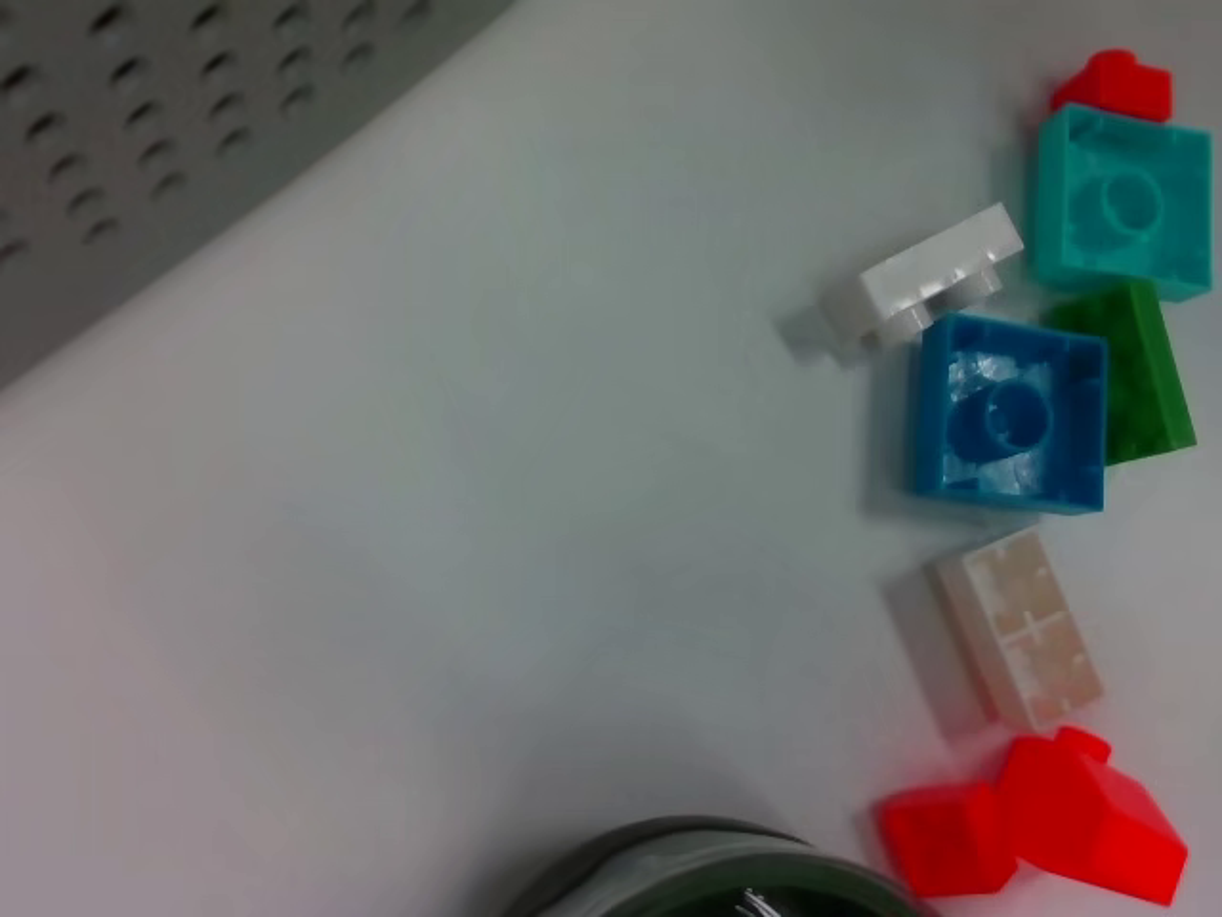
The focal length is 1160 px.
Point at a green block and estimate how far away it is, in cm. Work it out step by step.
Pixel: (1148, 409)
Endpoints: (1097, 295), (1143, 457)
Span in the image = √((1143 - 1097)² + (457 - 295)²) = 168 px
Real span ≈ 3.0 cm
Distance = focal length · real span / span in the image = 1160 · 3.0 / 168 = 20.7 cm
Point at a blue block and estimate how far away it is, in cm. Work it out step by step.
Pixel: (1012, 396)
Endpoints: (918, 405), (1104, 421)
Span in the image = √((1104 - 918)² + (421 - 405)²) = 187 px
Real span ≈ 3.3 cm
Distance = focal length · real span / span in the image = 1160 · 3.3 / 187 = 20.5 cm
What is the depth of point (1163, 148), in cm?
22.1
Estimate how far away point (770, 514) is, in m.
0.20
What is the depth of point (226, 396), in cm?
18.3
